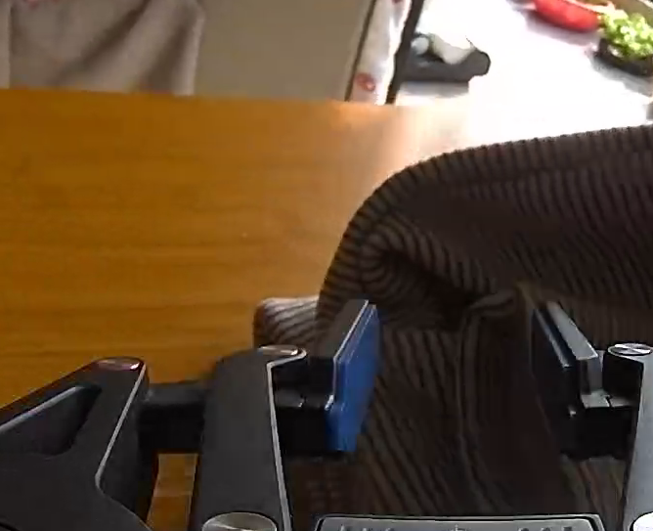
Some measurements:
> Is the spot at (207, 88) located more distant from the camera compared to the spot at (318, 280)?
(1) Yes
(2) No
(1)
> Depth check: which is nearer the camera, the spot at (652, 519) or the table @ (41, 220)?
(1) the table @ (41, 220)
(2) the spot at (652, 519)
(2)
> The spot at (229, 403) is how far from the camera?
(1) 2.2in
(2) 3.8in
(2)
